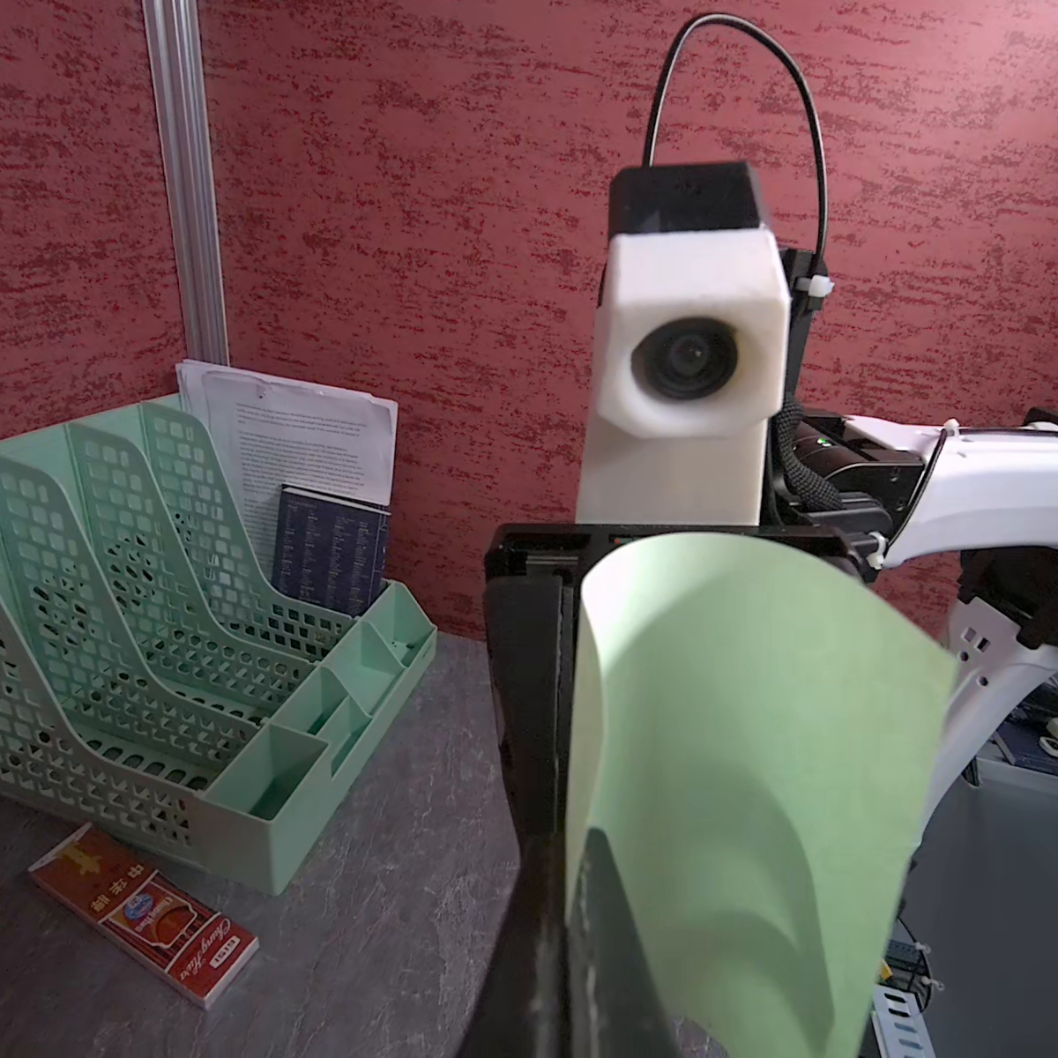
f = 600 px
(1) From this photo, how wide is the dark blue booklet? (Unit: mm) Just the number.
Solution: 131
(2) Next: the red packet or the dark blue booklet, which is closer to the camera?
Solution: red packet
